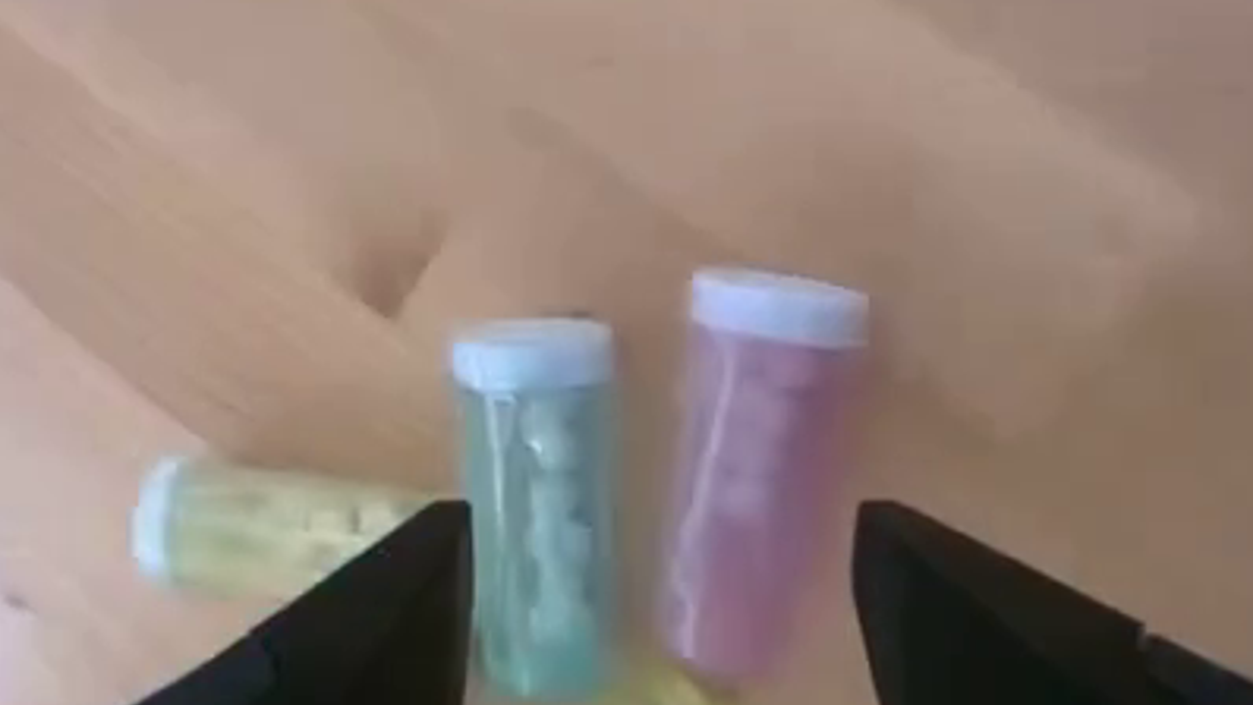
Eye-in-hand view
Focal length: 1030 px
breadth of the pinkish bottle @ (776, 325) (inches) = 1.0
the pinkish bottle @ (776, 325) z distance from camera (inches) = 6.0
